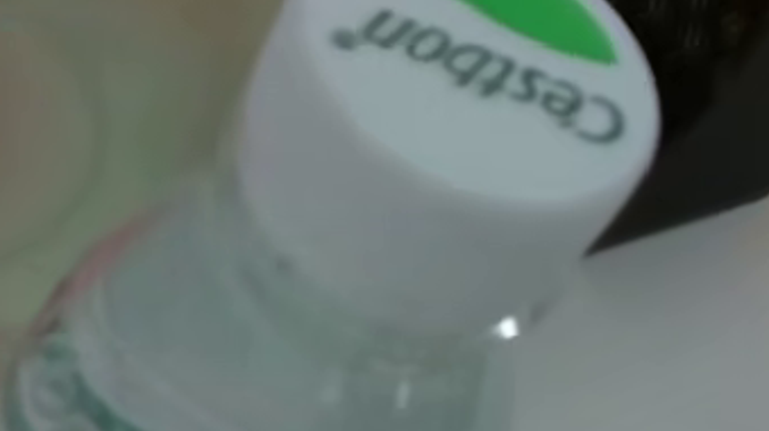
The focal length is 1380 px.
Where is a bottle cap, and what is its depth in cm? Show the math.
Location: (452, 119)
Edges: (279, 18), (602, 233)
Span in the image = √((602 - 279)² + (233 - 18)²) = 388 px
True span ≈ 3.0 cm
Depth = focal length · true span / span in the image = 1380 · 3.0 / 388 = 10.7 cm
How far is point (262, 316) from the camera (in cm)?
12.0
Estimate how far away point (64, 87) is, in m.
0.329
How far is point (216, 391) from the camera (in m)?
0.127
